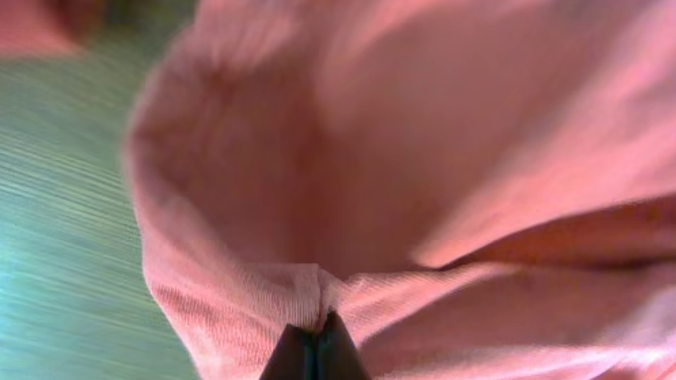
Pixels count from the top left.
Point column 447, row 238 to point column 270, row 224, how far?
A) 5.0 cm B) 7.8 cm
B
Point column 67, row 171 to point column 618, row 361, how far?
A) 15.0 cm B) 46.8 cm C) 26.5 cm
C
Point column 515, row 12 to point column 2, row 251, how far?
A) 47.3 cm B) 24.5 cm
B
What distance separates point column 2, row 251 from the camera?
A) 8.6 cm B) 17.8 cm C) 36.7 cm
B
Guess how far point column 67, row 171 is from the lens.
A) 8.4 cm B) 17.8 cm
B
